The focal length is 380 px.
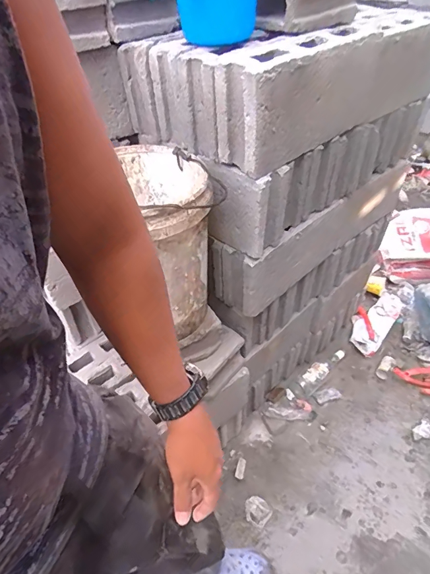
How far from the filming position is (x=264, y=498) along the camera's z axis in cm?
120.4

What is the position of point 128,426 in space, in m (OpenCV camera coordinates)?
(-0.124, 0.201, 0.551)

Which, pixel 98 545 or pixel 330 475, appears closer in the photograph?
pixel 98 545

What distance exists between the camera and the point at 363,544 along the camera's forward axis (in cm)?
110.9

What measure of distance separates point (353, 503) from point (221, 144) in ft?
3.72

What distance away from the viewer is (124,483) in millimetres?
513

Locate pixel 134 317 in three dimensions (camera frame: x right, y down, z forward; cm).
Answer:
(-8.4, 3.1, 39.7)

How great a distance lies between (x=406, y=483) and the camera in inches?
47.85

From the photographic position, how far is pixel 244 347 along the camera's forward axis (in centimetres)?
109.4

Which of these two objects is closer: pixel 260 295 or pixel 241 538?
pixel 260 295

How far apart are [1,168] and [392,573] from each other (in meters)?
1.34

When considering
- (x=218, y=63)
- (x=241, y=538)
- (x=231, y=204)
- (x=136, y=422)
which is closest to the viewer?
(x=136, y=422)

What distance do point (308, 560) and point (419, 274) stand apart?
4.166ft

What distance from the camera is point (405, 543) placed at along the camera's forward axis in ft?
3.62

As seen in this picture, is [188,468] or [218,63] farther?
[218,63]

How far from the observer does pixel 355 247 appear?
4.195 ft

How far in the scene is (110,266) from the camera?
1.217 ft

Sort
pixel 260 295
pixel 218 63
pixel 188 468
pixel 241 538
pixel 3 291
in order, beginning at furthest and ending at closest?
pixel 241 538 → pixel 260 295 → pixel 218 63 → pixel 188 468 → pixel 3 291

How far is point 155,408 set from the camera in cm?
46.6

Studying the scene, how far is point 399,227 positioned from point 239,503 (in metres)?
1.48

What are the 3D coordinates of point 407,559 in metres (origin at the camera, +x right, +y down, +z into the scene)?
(0.538, 0.763, 1.072)

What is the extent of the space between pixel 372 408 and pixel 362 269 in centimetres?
51.4

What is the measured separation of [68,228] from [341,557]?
3.946ft
